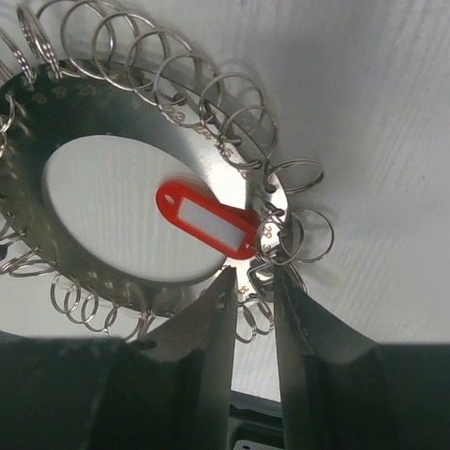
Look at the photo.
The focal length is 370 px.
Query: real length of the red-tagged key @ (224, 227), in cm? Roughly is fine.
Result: 5 cm
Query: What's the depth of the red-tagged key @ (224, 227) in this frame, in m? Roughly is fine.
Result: 0.15 m
